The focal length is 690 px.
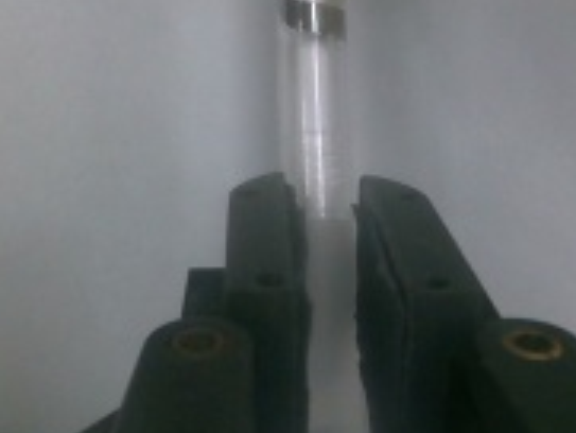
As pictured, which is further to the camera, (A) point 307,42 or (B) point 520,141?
(B) point 520,141

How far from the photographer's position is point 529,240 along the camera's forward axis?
5.34 inches

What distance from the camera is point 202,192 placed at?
0.14m

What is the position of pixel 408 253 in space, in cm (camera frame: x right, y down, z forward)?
(1.4, 0.4, 8.3)

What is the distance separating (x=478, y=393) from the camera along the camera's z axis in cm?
6.7

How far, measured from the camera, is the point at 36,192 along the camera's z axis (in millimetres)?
135

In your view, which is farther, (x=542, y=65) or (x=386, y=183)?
(x=542, y=65)

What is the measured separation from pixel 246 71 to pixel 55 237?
5.1cm

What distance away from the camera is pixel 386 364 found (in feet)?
0.27

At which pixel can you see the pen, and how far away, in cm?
(313, 78), 9.7 cm

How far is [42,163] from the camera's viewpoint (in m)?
0.14

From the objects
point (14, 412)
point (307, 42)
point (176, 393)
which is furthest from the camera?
point (14, 412)

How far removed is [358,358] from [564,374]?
1.29 inches

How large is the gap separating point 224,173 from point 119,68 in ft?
0.10

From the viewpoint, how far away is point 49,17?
14.3cm

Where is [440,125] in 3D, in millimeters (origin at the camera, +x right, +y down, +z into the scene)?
(31, -18, 140)

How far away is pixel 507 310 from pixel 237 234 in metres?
0.07

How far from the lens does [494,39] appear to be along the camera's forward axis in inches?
5.69
